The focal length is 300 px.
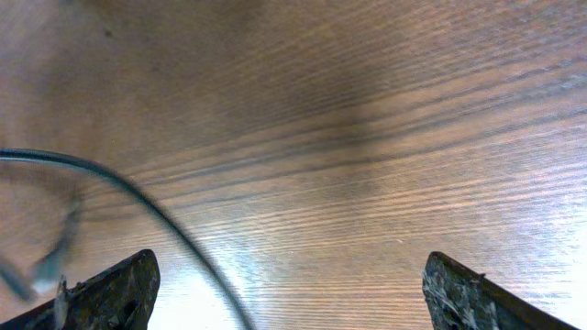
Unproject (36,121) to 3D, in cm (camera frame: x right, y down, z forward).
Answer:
(-22.8, -3.8, 26.3)

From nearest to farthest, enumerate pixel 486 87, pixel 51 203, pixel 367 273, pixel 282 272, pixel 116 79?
1. pixel 486 87
2. pixel 367 273
3. pixel 282 272
4. pixel 116 79
5. pixel 51 203

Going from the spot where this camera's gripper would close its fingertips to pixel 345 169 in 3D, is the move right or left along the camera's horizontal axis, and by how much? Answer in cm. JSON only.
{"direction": "right", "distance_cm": 2.8}

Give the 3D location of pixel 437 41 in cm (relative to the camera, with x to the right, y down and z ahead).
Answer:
(6.1, -5.1, 12.3)

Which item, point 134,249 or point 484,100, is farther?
point 134,249

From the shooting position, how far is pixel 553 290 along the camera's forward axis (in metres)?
0.125

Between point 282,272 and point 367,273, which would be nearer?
point 367,273

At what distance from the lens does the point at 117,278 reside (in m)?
0.074

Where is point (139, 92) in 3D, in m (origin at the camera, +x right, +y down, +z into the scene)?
(-0.103, -0.049, 0.201)

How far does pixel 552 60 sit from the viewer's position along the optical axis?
109 mm

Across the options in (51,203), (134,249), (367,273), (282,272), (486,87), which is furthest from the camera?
(51,203)

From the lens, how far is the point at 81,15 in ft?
0.688

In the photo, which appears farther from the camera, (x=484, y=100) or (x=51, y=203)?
(x=51, y=203)

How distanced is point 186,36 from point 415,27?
0.414 feet

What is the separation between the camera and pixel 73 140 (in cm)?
24.6

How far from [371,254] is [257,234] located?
2.73 inches

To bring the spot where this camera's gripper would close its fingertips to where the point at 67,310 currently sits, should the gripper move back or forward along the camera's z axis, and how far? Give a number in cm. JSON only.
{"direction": "back", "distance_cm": 3.6}

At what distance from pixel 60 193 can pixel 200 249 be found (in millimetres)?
165

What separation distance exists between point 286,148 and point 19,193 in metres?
0.316

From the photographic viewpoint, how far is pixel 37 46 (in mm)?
239

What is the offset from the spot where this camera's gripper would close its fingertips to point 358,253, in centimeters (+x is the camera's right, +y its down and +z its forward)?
(3.6, 1.3, 6.4)

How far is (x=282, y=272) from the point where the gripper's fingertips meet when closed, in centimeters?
9.4

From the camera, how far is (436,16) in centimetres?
12.1

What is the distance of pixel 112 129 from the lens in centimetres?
22.1

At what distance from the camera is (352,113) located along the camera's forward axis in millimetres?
144

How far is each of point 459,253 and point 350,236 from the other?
51 millimetres

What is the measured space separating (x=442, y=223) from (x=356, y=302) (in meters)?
0.066
